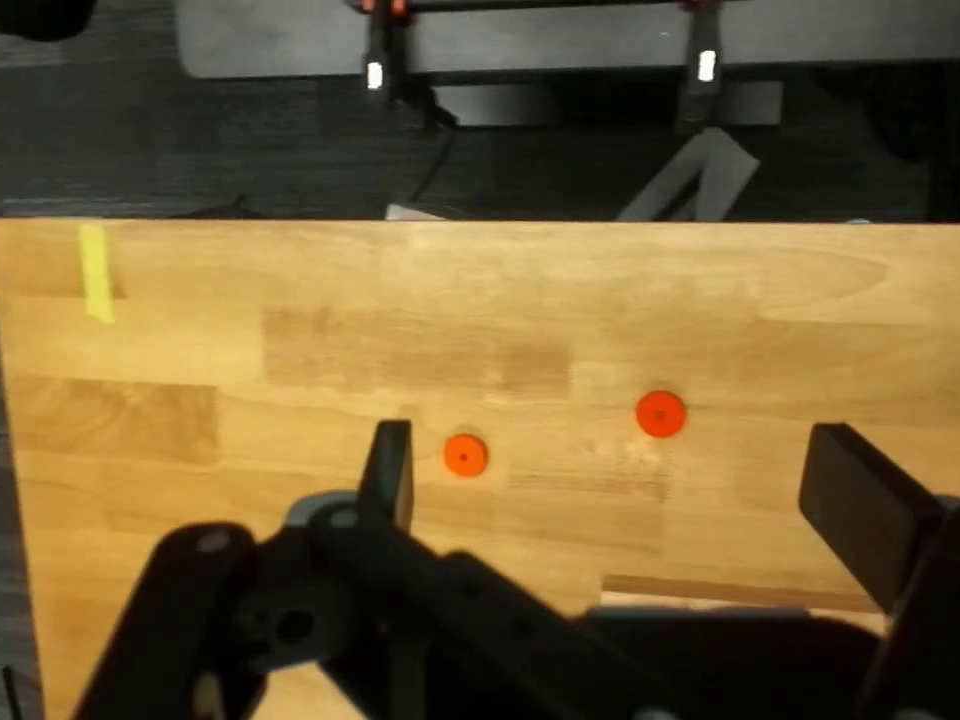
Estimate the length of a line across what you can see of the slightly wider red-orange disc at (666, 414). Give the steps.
Actual size ≈ 3.9 cm
Edges: (635, 414), (686, 414)
Apparent size = 686 − 635 = 51 px
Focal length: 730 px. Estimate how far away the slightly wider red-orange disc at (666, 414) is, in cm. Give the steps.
Distance = focal length × actual size ÷ apparent size = 730 × 3.9 ÷ 51 = 55.8 cm
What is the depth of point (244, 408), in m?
0.662
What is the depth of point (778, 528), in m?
0.579
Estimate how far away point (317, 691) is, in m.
0.698
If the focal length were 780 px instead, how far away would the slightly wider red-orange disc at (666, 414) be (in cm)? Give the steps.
Distance = focal length × actual size ÷ apparent size = 780 × 3.9 ÷ 51 = 59.6 cm
